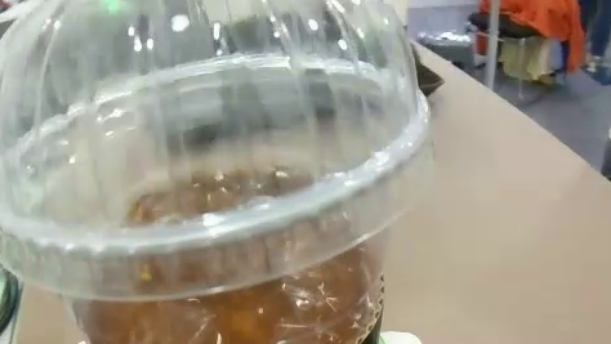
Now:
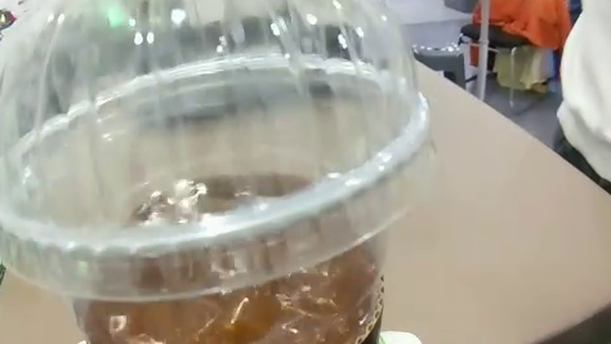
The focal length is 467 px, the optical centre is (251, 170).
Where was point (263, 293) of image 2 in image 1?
moved
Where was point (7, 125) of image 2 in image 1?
moved
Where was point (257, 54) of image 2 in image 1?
moved
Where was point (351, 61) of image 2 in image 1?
moved
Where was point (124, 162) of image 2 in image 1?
moved
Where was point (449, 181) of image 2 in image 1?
[520, 224]
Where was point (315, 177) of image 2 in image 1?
moved
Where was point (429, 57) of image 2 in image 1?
[438, 46]
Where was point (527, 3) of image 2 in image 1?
out of view
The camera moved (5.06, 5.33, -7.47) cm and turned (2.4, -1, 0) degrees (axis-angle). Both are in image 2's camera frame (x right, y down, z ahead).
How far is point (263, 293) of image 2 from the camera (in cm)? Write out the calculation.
Match in image 1: it moved, so can't triangulate
Depth by eye ≈ 7.7 cm
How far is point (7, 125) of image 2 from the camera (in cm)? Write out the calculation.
Match in image 1: it moved, so can't triangulate
Depth by eye ≈ 7.8 cm
